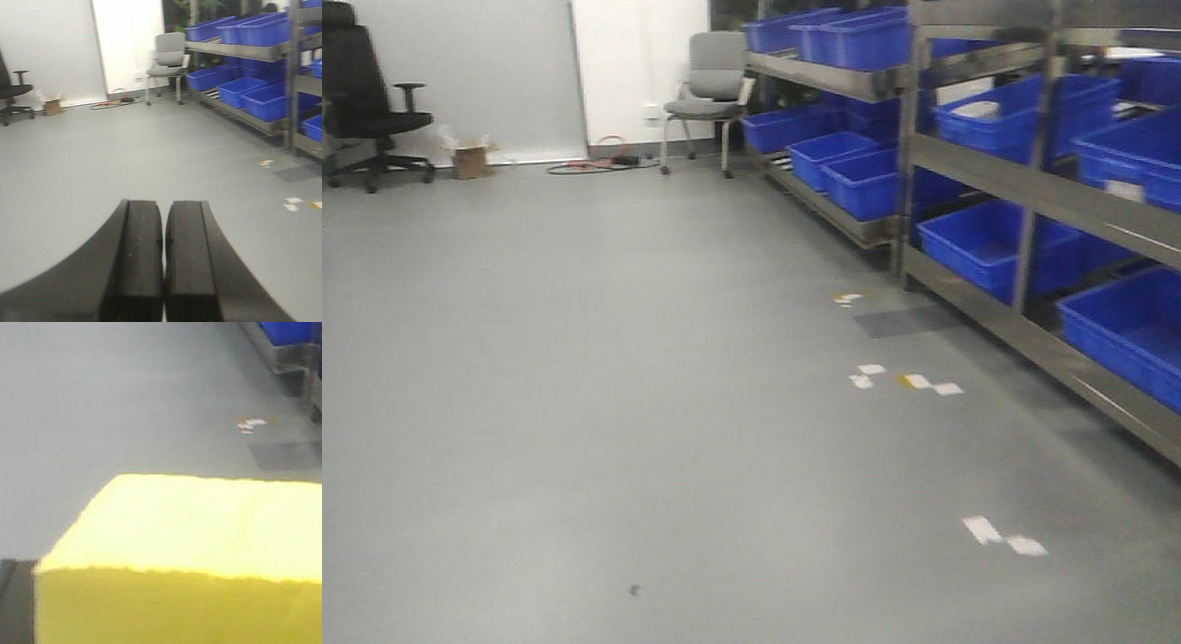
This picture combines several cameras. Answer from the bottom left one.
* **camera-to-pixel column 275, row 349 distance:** 2.3 m
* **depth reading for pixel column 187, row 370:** 2.7 m
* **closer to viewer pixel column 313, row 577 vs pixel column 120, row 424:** pixel column 313, row 577
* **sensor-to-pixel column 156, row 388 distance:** 2.5 m
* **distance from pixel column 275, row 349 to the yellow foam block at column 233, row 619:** 2.3 m
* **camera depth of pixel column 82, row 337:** 3.0 m
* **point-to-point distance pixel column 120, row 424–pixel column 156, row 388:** 0.3 m
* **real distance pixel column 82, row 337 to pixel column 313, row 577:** 3.0 m
